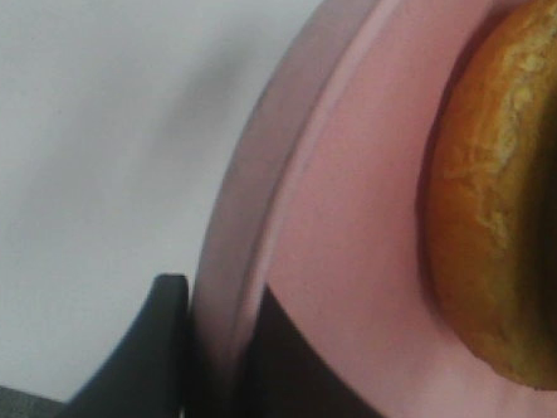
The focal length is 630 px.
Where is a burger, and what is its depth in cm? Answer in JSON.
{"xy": [517, 204], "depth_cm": 13.9}
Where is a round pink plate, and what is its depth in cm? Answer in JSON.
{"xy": [353, 193], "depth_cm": 14.1}
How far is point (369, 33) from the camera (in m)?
0.090
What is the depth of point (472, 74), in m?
0.148
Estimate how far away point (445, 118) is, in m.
0.152
